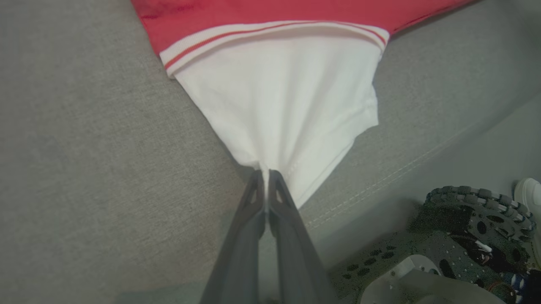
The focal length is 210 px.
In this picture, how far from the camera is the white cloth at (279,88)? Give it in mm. Estimated at 141mm.
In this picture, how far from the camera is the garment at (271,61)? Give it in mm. Estimated at 145mm.
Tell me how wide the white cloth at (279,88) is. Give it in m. I'd estimate 0.111m.
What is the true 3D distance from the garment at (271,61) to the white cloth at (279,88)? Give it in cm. About 2.1cm.
